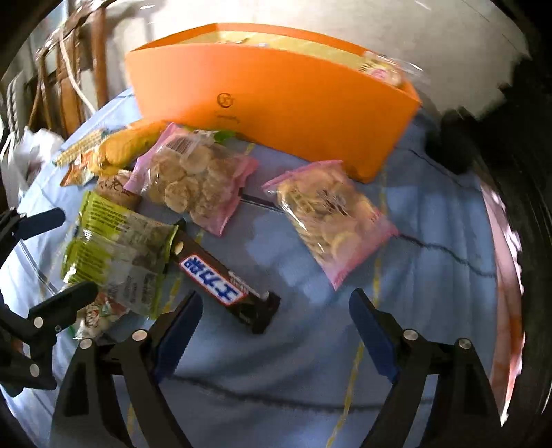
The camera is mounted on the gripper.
Looking at the chocolate bar located at (224,279) and the surface at (270,187), the one further back is the surface at (270,187).
Between the surface at (337,383) and the blue tablecloth located at (431,310), the one that comes first in depth is the surface at (337,383).
The surface at (327,149) lies at roughly 0.197 metres from the camera.
